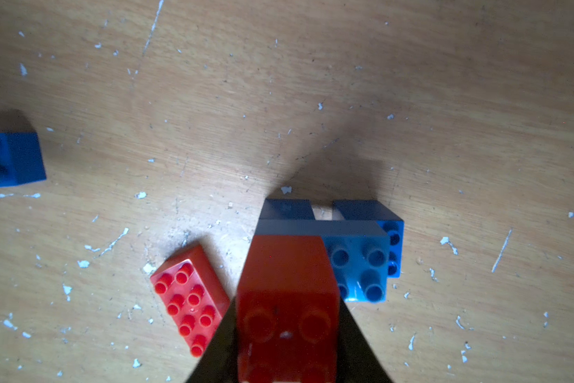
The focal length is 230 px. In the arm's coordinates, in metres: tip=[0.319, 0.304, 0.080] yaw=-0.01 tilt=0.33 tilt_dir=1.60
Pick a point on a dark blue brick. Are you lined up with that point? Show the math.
Dark blue brick: at (2, 159)
Where the gripper would land: (280, 306)
Gap right in the picture ≈ -0.173 m
Gap up in the picture ≈ 0.051 m
Picture right, in the arm's axes = (cos(yaw), sin(yaw)) = (cos(-0.01), sin(-0.01)) = (1.000, -0.010)
Picture up, in the arm's axes = (-sin(yaw), cos(yaw)) = (0.010, 1.000)
Move = gap right * picture right + gap up * picture up = -0.173 * (1.000, -0.010) + 0.051 * (0.010, 1.000) = (-0.172, 0.053) m
New position = tip + move = (0.319, 0.304) + (-0.172, 0.053) = (0.147, 0.357) m
Distance to move = sqrt((-0.172)^2 + 0.053^2) = 0.180 m
Lined up (within 0.02 m)? 0.180 >= 0.02, so no
